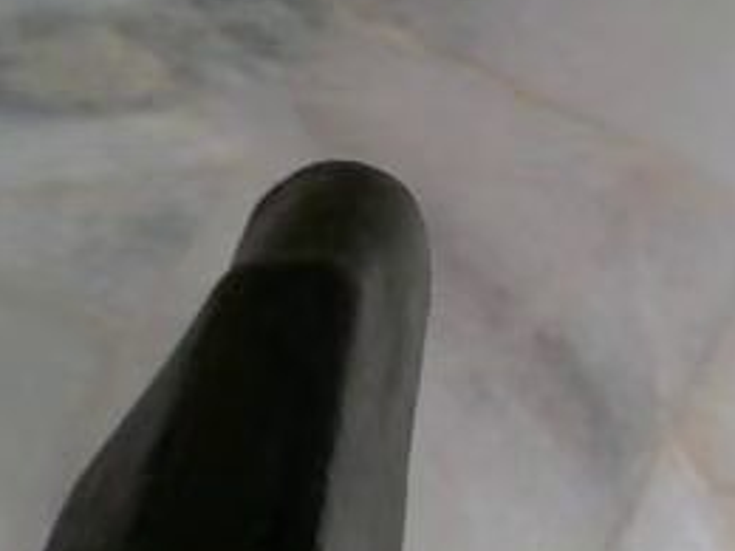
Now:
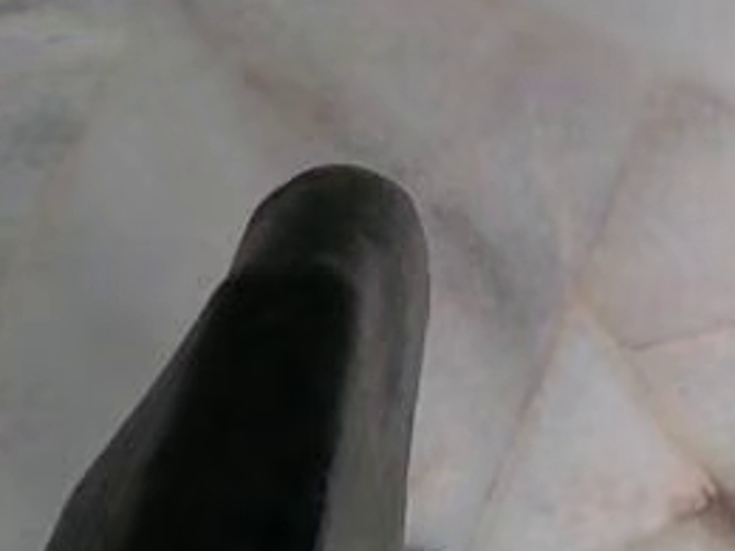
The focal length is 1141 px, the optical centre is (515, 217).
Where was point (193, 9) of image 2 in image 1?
[317, 120]
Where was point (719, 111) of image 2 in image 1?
out of view
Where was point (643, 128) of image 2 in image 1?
out of view
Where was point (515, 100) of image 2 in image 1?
[624, 231]
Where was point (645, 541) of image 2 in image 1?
out of view
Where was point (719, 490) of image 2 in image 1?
out of view
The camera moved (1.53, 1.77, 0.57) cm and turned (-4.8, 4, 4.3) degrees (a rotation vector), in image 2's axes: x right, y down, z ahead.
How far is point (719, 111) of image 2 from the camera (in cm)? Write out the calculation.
Same point in image 1: out of view, so can't triangulate
Depth ~ 65.8 cm
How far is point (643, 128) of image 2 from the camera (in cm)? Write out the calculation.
Same point in image 1: out of view, so can't triangulate
Depth ~ 65.7 cm
